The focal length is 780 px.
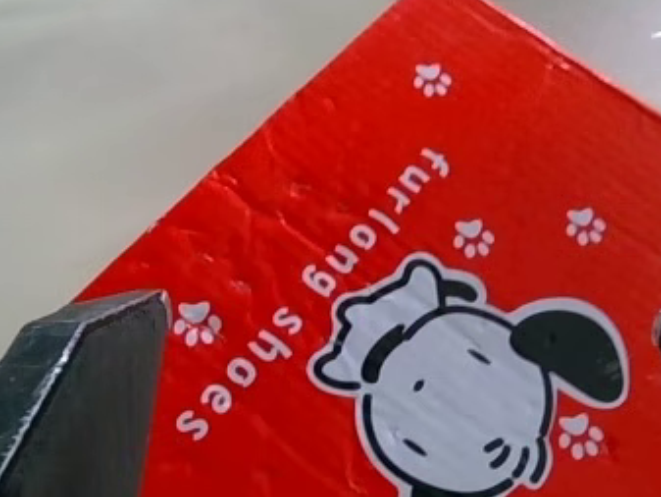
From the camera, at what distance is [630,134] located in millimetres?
217

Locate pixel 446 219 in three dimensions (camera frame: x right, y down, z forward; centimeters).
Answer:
(3.1, -0.8, 20.4)

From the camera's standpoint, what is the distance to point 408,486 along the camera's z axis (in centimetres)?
16.8

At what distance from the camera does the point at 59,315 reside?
0.081 meters

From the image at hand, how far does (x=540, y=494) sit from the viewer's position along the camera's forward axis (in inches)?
6.63

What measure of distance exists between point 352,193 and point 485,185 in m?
0.036

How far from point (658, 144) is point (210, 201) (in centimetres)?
12.4

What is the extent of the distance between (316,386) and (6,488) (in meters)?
0.126

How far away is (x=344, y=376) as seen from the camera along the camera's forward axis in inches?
7.17

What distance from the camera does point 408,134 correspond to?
21.4 centimetres

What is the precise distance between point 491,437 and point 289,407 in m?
0.047

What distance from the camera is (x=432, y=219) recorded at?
0.203m

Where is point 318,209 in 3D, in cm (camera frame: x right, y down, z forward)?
(-0.3, -1.0, 20.2)

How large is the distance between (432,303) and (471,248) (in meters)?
0.019

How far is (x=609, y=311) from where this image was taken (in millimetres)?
192

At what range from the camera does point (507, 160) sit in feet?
0.695

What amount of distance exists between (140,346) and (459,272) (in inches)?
4.81

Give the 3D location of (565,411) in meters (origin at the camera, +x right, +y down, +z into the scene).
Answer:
(0.055, 0.038, 0.178)
